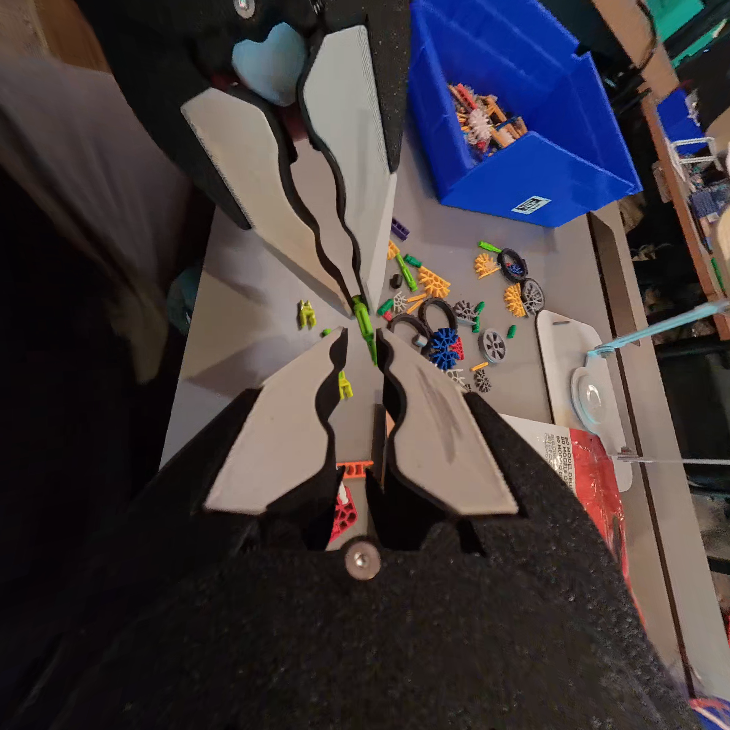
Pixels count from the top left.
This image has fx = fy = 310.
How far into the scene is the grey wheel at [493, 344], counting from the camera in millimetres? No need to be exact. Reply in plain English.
The grey wheel at [493, 344] sits about 316 mm away.
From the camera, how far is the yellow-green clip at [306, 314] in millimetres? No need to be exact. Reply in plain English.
It's roughly 213 mm from the lens.
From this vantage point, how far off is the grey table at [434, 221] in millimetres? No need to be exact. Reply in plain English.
The camera is 323 mm from the grey table at [434, 221].
